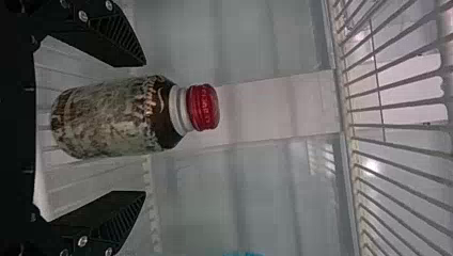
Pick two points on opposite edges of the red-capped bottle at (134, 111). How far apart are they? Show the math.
True size: about 6.0 cm
Opposite edges: (130, 78), (139, 153)
Size in the image = sqrt((139 - 130)^2 + (153 - 78)^2) = 76 px
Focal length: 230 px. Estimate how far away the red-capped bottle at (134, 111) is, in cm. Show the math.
Depth = focal length * true size / size in the image = 230 * 6.0 / 76 = 18.2 cm
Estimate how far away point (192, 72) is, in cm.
34.3
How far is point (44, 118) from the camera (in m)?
0.180
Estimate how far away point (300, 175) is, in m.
0.329
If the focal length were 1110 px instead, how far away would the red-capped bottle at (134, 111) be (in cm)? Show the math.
Depth = focal length * true size / size in the image = 1110 * 6.0 / 76 = 87.6 cm
